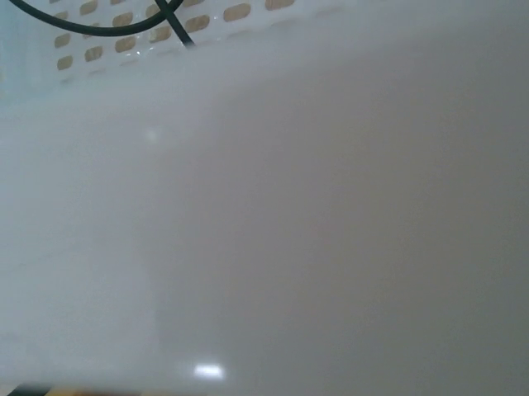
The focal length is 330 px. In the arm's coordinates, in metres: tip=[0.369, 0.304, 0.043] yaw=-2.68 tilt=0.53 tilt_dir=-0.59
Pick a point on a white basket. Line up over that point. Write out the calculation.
White basket: at (273, 206)
Where the gripper would land: (287, 286)
Error right in the image ~ -0.005 m
Error up in the image ~ 0.030 m
Image right, in the arm's axes = (cos(yaw), sin(yaw)) = (cos(-2.68), sin(-2.68)) = (-0.895, -0.445)
Image up, in the arm's axes = (-sin(yaw), cos(yaw)) = (0.445, -0.895)
Move = error right * image right + error up * image up = -0.005 * (-0.895, -0.445) + 0.030 * (0.445, -0.895) = (0.018, -0.025) m
Goal = tip + move = (0.369, 0.304) + (0.018, -0.025) = (0.387, 0.279) m
Distance to move = sqrt(0.018**2 + (-0.025)**2) = 0.031 m
Already lined up (within 0.02 m)? 0.031 >= 0.02, so no
